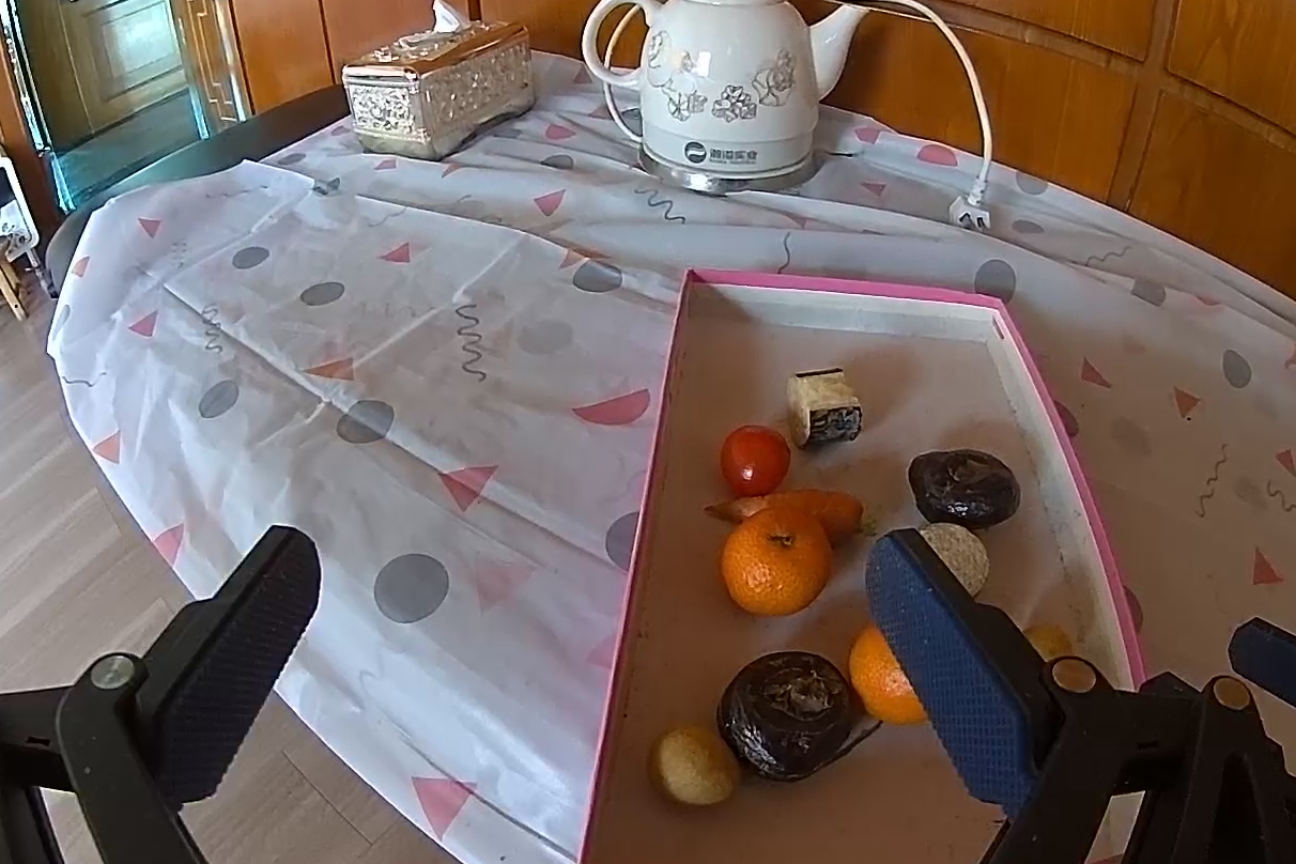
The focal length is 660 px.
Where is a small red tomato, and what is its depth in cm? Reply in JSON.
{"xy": [754, 453], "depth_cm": 25.8}
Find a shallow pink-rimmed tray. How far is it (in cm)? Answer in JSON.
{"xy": [884, 826], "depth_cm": 15.1}
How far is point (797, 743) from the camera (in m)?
0.162
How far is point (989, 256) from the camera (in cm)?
37.6
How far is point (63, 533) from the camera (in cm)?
86.3
